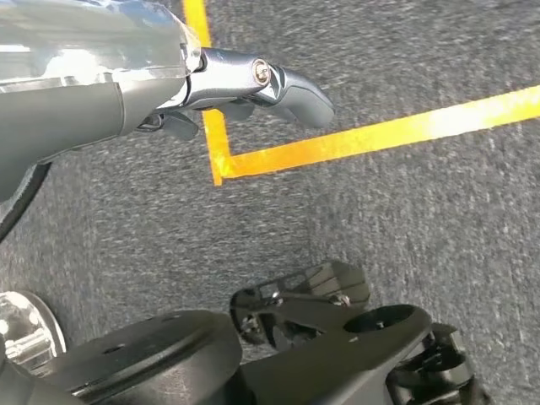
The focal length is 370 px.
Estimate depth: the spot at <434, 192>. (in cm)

Estimated at 56 cm.

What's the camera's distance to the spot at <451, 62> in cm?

The spot at <451, 62> sits about 54 cm away.

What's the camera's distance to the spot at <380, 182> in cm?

58 cm, roughly.

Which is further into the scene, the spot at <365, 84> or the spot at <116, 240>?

Looks like the spot at <116, 240>.

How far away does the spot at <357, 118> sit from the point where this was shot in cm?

The depth is 58 cm.

